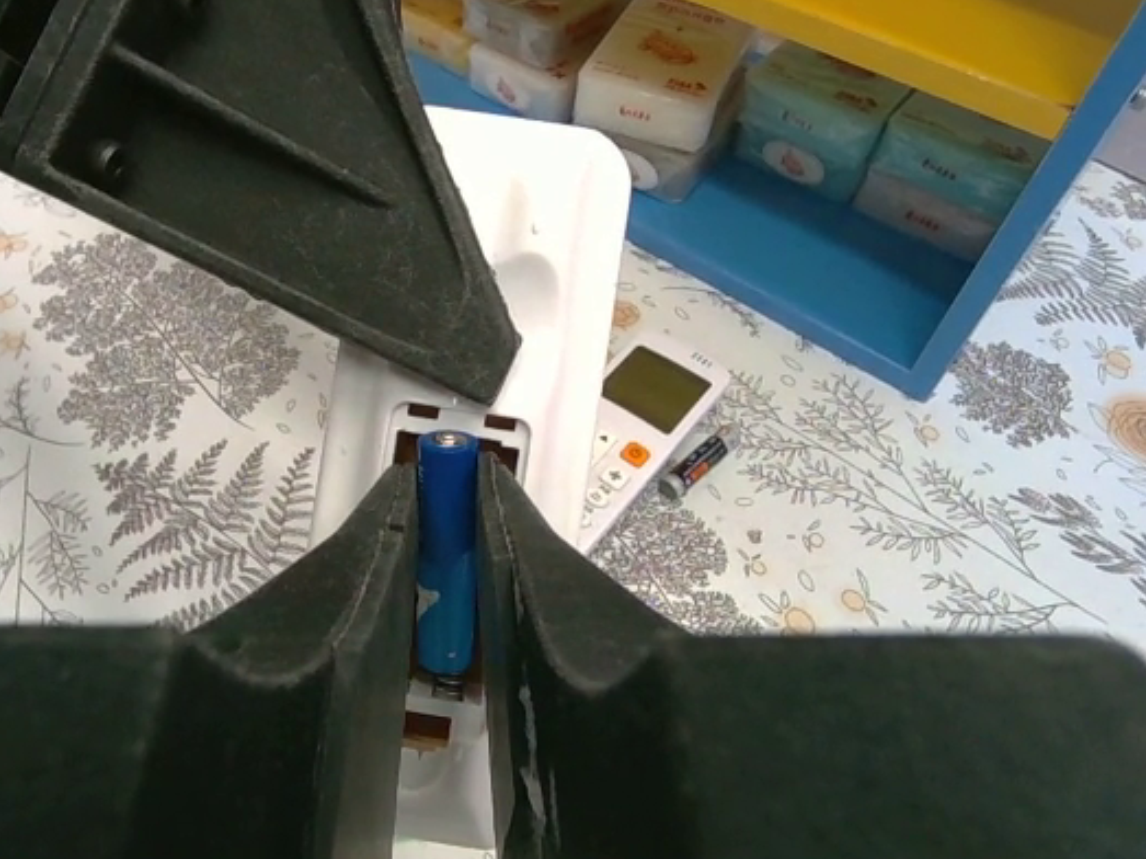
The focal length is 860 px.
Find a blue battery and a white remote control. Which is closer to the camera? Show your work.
Blue battery: pixel (445, 575), depth ≈ 14.2 cm
White remote control: pixel (665, 386), depth ≈ 35.7 cm
Compare the depths: 14.2 < 35.7
Closer: blue battery
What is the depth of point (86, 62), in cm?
12.7
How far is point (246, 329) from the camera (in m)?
0.405
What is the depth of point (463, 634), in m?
0.145
